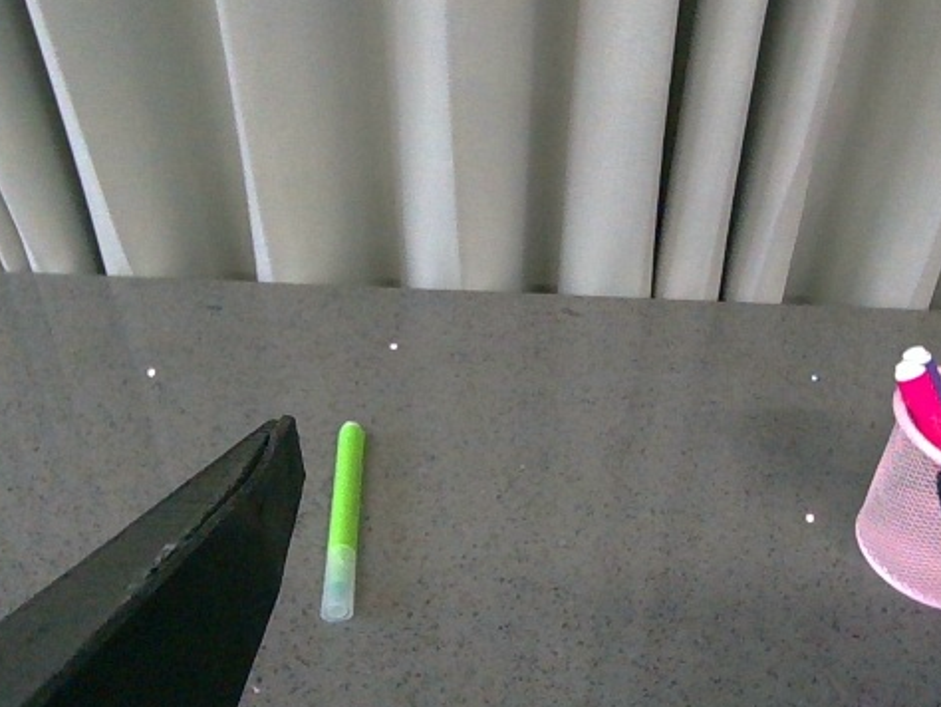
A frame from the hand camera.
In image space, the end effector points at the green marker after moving down.
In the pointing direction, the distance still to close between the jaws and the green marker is 234 mm.
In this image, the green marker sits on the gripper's left.
